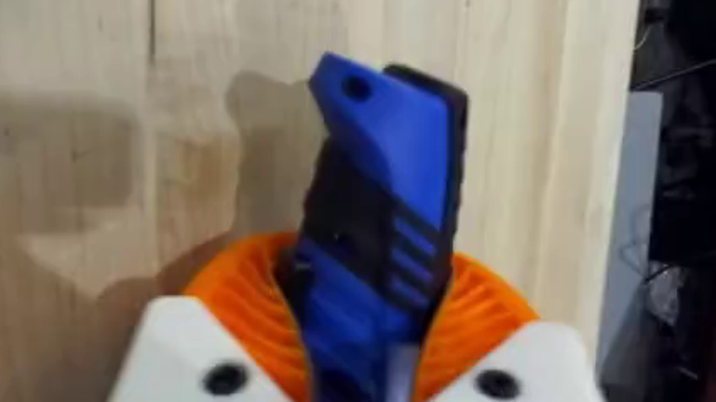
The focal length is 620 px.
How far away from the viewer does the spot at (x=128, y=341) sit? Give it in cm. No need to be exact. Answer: 19 cm.
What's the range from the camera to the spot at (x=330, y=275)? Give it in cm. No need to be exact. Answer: 17 cm.
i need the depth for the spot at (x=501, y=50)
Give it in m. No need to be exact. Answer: 0.30 m.
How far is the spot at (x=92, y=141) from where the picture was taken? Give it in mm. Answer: 170 mm.
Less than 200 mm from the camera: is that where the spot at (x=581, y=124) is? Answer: No.
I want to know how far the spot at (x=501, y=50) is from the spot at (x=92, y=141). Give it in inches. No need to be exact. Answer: 8 in.
